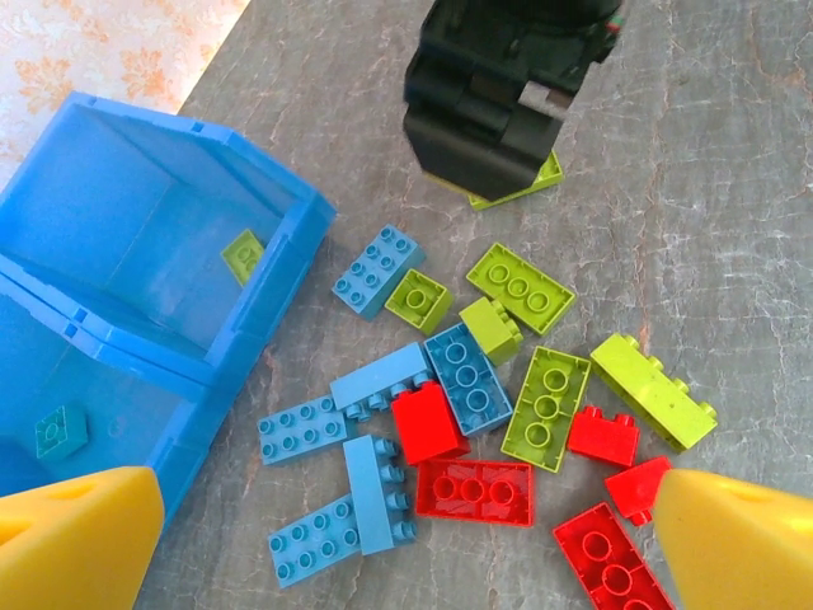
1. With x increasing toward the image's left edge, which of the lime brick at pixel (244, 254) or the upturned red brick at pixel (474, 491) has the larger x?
The lime brick.
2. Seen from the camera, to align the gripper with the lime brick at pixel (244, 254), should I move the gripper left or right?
Left.
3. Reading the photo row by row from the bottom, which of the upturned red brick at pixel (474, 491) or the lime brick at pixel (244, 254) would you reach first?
The upturned red brick.
